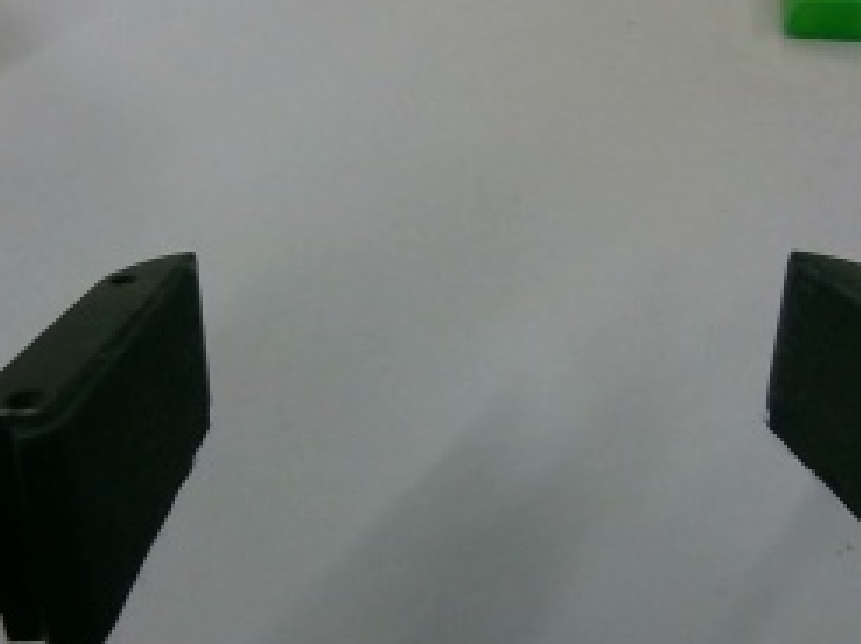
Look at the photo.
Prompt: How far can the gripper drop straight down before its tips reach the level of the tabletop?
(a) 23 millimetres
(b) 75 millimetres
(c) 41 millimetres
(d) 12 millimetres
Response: (c)

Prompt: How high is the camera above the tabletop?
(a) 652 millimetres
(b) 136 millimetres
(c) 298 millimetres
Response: (b)

